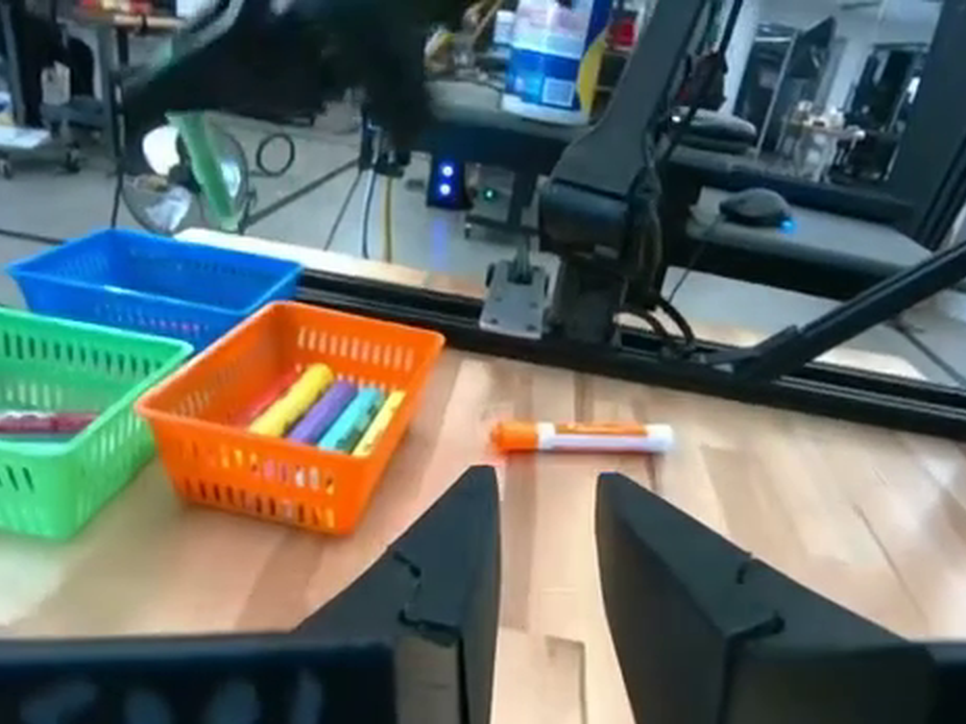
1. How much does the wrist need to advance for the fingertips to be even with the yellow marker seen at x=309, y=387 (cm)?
I'd say 27.8 cm.
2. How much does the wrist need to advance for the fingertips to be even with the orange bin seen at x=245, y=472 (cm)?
I'd say 17.6 cm.
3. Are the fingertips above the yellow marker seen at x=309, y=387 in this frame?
No.
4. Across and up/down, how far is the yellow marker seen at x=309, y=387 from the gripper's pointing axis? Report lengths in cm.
The gripper should go 12.0 cm left and 8.4 cm down.
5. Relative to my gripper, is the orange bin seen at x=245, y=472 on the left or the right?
Hmm, left.
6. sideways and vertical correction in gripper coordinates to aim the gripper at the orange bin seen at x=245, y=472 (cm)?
The sideways and vertical offset from the gripper's axis to the orange bin seen at x=245, y=472 is 12.4 cm left and 8.7 cm down.
